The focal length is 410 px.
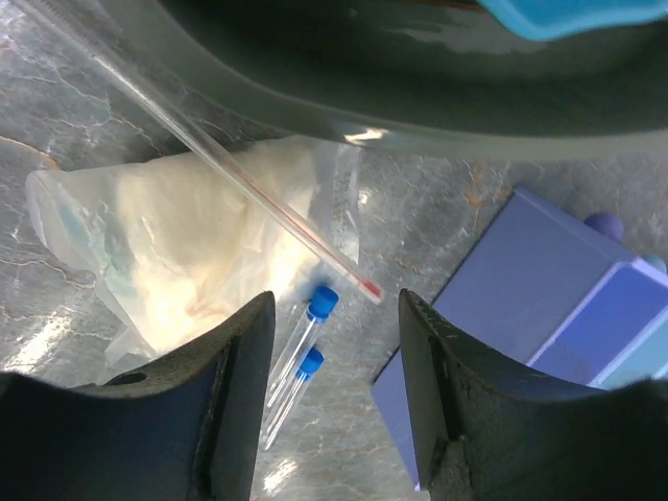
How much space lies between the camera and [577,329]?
0.25m

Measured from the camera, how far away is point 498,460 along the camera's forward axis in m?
0.06

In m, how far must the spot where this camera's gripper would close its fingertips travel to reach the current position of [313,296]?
0.06

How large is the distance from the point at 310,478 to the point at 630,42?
1.148 feet

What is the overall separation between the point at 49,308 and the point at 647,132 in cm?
24.3

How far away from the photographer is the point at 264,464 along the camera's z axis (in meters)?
0.29

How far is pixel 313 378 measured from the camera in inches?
10.12

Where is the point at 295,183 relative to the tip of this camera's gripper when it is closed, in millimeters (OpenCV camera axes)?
(-16, -46, 15)

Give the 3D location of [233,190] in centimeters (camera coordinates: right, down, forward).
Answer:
(-3.8, -2.2, 14.6)

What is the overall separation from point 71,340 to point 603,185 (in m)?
0.31

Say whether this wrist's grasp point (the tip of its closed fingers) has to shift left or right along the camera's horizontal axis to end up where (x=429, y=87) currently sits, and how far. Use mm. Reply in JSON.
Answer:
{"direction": "right", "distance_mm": 33}

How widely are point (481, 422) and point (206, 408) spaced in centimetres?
4.8

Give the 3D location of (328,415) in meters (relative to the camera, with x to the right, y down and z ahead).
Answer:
(-0.008, 0.115, 0.287)

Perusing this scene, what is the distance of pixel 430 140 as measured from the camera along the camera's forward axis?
115 millimetres

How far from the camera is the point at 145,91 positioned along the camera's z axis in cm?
13.8

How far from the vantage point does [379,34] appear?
148 mm

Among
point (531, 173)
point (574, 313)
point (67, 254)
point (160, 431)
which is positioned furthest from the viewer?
point (531, 173)

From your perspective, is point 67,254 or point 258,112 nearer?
point 258,112

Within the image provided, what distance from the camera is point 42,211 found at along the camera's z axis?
0.12 meters

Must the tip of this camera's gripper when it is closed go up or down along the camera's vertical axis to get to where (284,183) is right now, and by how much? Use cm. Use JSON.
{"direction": "up", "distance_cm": 4.5}

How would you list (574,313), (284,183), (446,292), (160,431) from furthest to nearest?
1. (446,292)
2. (574,313)
3. (284,183)
4. (160,431)

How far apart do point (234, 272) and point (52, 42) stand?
3.70 inches

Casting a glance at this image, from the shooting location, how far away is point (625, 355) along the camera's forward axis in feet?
0.74

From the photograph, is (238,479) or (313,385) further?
(313,385)

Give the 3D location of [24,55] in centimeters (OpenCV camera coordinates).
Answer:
(-9.5, -5.9, 12.2)

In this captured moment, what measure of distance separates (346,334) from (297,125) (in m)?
0.17

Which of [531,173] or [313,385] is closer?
[531,173]
